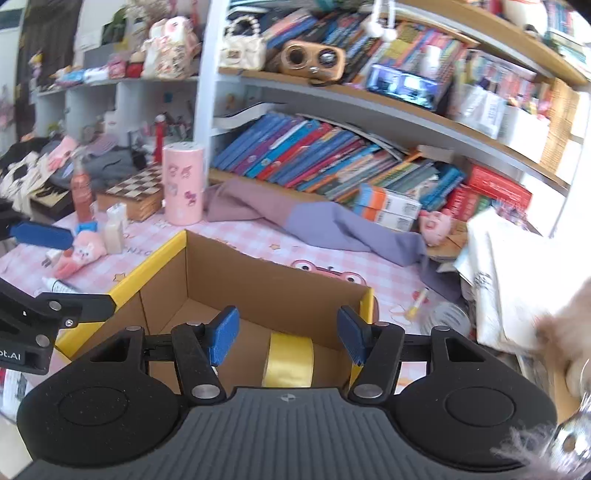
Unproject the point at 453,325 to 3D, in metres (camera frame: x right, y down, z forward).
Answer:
(0.266, 0.127, 0.371)

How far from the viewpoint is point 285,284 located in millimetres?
319

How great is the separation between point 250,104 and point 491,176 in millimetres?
754

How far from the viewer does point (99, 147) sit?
0.675 m

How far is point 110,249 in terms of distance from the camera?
0.424m

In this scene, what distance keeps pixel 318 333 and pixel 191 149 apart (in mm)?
397

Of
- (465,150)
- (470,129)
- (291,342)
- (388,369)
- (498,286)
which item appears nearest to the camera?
(388,369)

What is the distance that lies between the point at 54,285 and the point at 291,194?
0.559m

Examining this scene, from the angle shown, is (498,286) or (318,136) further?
(318,136)

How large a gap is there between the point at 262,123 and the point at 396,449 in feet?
2.363

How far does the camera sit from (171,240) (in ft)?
0.994

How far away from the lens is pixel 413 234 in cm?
58.2

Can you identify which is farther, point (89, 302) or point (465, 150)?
point (465, 150)

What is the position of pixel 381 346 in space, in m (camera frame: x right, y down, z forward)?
(0.030, 0.032, 0.079)

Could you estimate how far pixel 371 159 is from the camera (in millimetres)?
620

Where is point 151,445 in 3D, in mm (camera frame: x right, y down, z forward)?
(-25, 37, 37)

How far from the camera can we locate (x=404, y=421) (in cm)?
4.3

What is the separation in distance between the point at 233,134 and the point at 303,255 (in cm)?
42.2

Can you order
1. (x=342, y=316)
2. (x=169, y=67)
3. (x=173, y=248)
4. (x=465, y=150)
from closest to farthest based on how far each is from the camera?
(x=342, y=316) < (x=173, y=248) < (x=169, y=67) < (x=465, y=150)

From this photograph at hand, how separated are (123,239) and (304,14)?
2.065 feet

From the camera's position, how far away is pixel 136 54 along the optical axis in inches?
24.15

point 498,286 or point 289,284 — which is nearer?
point 289,284

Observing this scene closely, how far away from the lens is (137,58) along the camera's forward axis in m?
0.618
